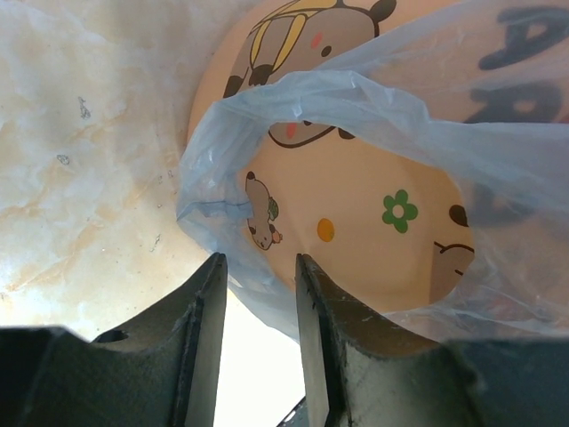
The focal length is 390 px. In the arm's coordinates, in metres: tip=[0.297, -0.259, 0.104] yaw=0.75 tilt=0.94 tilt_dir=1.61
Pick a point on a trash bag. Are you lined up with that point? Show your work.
Trash bag: at (524, 58)
Spot straight below the gripper: (241, 256)
Offset right in the image ≈ 0.015 m
Offset up in the image ≈ 0.066 m
Image right, in the arm's axes = (cos(yaw), sin(yaw)) = (cos(0.75), sin(0.75)) = (0.732, 0.682)
Image up, in the arm's axes = (-sin(yaw), cos(yaw)) = (-0.682, 0.732)
Move = offset right × image right + offset up × image up = 0.015 × (0.732, 0.682) + 0.066 × (-0.682, 0.732) = (-0.034, 0.059) m
New position = tip + move = (0.297, -0.259) + (-0.034, 0.059) = (0.263, -0.200) m
Length of the move = √((-0.034)² + 0.059²) = 0.068 m
Lined up (within 0.02 m)? 0.068 ≥ 0.02, so no
